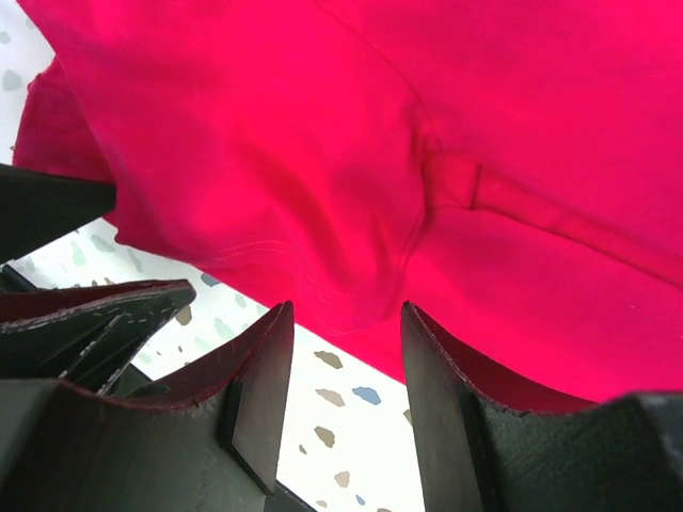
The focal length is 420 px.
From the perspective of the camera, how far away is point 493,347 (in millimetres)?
203

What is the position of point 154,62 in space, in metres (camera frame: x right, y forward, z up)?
(-0.088, 0.186, 0.090)

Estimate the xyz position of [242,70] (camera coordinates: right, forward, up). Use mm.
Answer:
(-47, 183, 84)

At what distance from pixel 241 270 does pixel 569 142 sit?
17.4cm

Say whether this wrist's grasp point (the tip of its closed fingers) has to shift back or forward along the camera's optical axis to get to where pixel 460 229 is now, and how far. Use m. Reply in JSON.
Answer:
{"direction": "forward", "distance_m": 0.030}

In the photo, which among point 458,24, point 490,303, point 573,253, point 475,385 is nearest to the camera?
point 475,385

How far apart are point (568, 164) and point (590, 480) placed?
14.2 cm

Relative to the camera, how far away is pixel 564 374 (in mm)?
196

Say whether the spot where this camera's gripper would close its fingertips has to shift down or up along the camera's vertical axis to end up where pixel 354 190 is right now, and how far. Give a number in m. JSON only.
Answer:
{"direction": "up", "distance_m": 0.049}

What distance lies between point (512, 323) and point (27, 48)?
30.3cm

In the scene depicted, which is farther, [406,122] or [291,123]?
[291,123]

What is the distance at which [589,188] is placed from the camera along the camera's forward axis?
157mm

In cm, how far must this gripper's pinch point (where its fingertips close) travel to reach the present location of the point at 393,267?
5.7

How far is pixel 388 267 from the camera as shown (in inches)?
7.82

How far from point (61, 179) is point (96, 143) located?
0.088ft

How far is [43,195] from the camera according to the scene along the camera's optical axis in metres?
0.212

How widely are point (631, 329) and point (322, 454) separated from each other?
8.42 inches

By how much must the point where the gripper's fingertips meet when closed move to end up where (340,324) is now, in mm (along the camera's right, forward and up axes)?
(-3, 55, -12)

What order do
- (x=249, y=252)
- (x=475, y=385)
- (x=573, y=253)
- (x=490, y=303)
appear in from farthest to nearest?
(x=249, y=252)
(x=490, y=303)
(x=573, y=253)
(x=475, y=385)

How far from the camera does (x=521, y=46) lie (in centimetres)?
14.5

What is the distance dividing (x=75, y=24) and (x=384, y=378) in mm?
230

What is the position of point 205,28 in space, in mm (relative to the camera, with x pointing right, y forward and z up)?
(-61, 176, 99)

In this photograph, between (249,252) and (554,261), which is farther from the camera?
(249,252)

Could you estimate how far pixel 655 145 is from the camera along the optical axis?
144mm

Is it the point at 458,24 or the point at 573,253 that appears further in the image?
the point at 573,253

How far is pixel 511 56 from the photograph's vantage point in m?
0.147

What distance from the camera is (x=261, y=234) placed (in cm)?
20.9
